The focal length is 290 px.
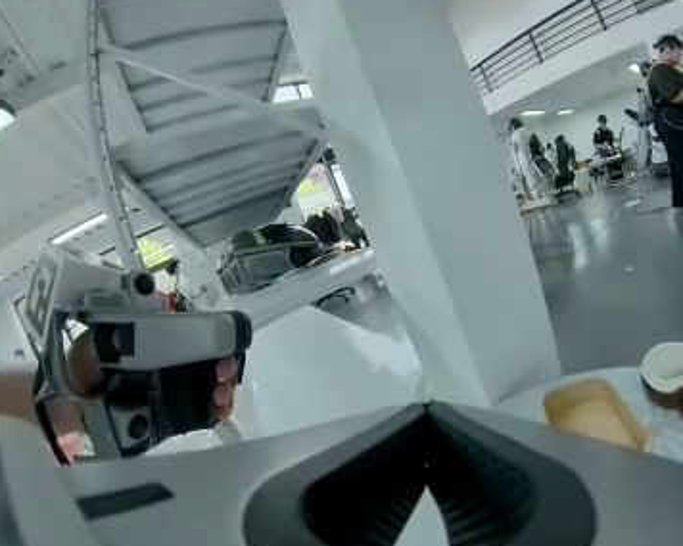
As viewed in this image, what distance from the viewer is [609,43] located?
8.435 feet

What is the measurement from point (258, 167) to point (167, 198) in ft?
1.067

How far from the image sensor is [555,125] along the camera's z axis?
3.881 meters

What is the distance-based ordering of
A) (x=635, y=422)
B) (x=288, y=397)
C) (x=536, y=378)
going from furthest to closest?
(x=288, y=397) → (x=536, y=378) → (x=635, y=422)

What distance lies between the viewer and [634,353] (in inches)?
32.75

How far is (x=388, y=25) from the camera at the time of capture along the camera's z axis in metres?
0.402

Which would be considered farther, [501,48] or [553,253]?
[501,48]

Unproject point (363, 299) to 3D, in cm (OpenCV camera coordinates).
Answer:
(24.0, 30.3, 326.5)

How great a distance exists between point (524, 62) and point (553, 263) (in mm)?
4637

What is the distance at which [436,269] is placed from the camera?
44.4 centimetres

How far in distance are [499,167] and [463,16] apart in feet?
20.536

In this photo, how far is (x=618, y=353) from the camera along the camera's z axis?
35.14 inches

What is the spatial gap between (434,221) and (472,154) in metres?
0.166

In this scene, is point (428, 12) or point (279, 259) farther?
point (279, 259)

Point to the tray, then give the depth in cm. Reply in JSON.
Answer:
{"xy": [595, 416], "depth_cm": 31.1}

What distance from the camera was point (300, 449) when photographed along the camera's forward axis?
7.4 cm

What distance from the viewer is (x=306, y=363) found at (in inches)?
54.23

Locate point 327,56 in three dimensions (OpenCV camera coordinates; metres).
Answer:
(-0.047, -0.396, 0.468)
